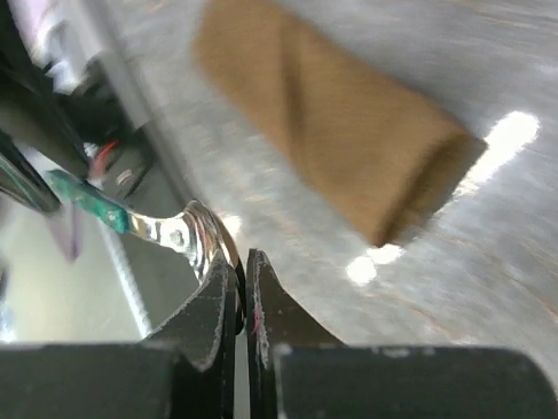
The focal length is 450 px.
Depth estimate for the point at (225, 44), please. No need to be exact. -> The point at (225, 44) appears at a camera distance of 0.36 metres.
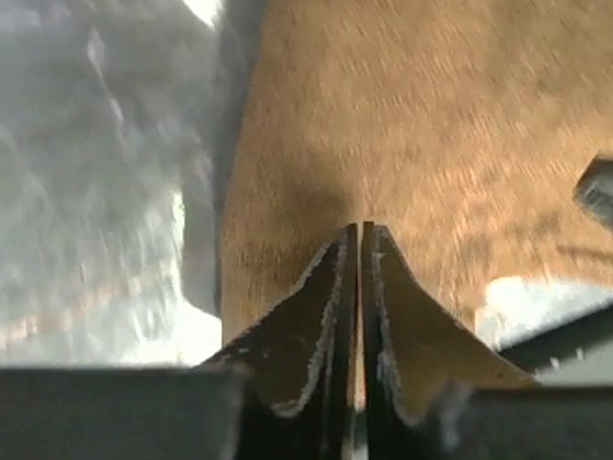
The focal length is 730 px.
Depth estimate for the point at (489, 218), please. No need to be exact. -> The point at (489, 218) appears at a camera distance of 0.19 metres.
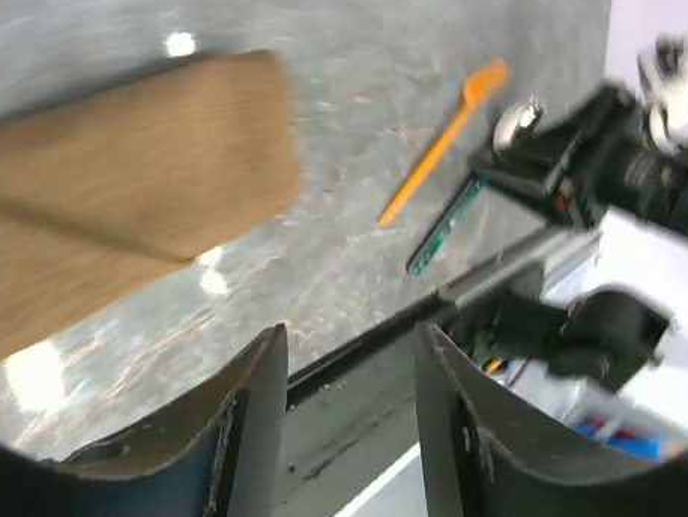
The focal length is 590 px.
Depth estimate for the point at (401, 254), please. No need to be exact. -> The point at (401, 254) appears at a camera distance of 0.45 metres.
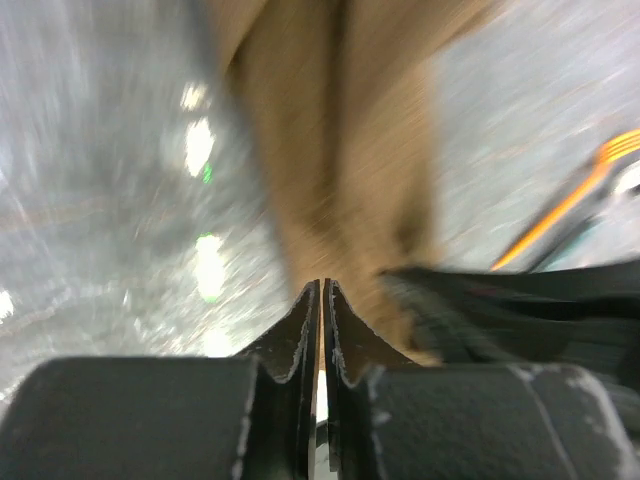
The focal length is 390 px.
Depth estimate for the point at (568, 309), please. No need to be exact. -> The point at (568, 309) appears at a camera distance of 0.13 metres.
